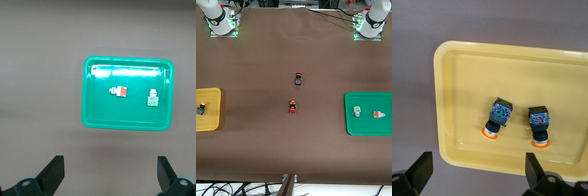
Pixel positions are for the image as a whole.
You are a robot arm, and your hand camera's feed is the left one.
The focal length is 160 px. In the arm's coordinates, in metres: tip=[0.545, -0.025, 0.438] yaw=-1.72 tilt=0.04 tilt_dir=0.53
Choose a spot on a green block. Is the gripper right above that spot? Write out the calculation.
Green block: pixel (153, 98)
Going straight down, the gripper lands at: (121, 108)
Offset right in the picture ≈ 0.115 m
Offset up in the picture ≈ 0.040 m
Picture right, in the arm's axes = (cos(yaw), sin(yaw)) = (cos(-1.72), sin(-1.72)) = (-0.149, -0.989)
Picture up, in the arm's axes = (-sin(yaw), cos(yaw)) = (0.989, -0.149)
Move = offset right × picture right + offset up × picture up = 0.115 × (-0.149, -0.989) + 0.040 × (0.989, -0.149) = (0.022, -0.120) m
New position = tip + move = (0.545, -0.025) + (0.022, -0.120) = (0.567, -0.145) m
Distance to move = √(0.022² + (-0.120)²) = 0.122 m
Lined up (within 0.02 m)? 0.122 ≥ 0.02, so no
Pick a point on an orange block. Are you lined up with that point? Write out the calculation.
Orange block: pixel (118, 90)
Going straight down, the gripper lands at: (121, 108)
Offset right in the picture ≈ -0.008 m
Offset up in the picture ≈ 0.071 m
Picture right, in the arm's axes = (cos(yaw), sin(yaw)) = (cos(-1.72), sin(-1.72)) = (-0.149, -0.989)
Picture up, in the arm's axes = (-sin(yaw), cos(yaw)) = (0.989, -0.149)
Move = offset right × picture right + offset up × picture up = -0.008 × (-0.149, -0.989) + 0.071 × (0.989, -0.149) = (0.071, -0.003) m
New position = tip + move = (0.545, -0.025) + (0.071, -0.003) = (0.616, -0.028) m
Distance to move = √(0.071² + (-0.003)²) = 0.071 m
Lined up (within 0.02 m)? 0.071 ≥ 0.02, so no
